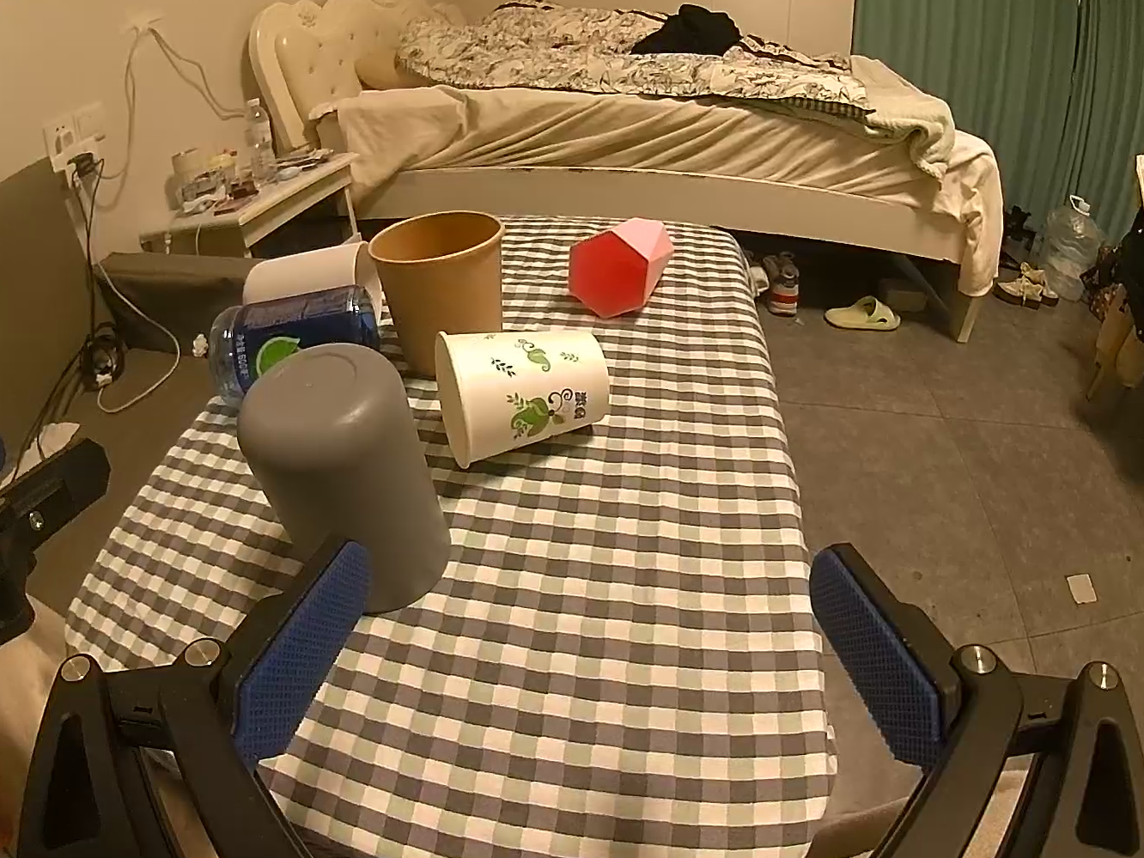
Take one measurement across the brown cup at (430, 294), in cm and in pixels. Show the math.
True span ≈ 7.3 cm
Edges: (389, 308), (500, 272)
Span in pixels = √((500 − 389)² + (308 − 272)²) = 117 px
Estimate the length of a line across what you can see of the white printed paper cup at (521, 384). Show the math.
True span ≈ 5.7 cm
Edges: (521, 332), (522, 445)
Span in pixels = √((522 − 521)² + (445 − 332)²) = 113 px
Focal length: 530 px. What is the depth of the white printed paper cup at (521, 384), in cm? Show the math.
Distance from the camera = focal length × true span ÷ span in pixels = 530 × 5.7 ÷ 113 = 26.7 cm
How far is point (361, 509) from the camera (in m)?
0.173
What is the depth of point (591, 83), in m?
1.197
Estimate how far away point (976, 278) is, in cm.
115.6
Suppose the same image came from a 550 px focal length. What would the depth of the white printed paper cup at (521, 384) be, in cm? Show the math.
Distance from the camera = focal length × true span ÷ span in pixels = 550 × 5.7 ÷ 113 = 27.7 cm
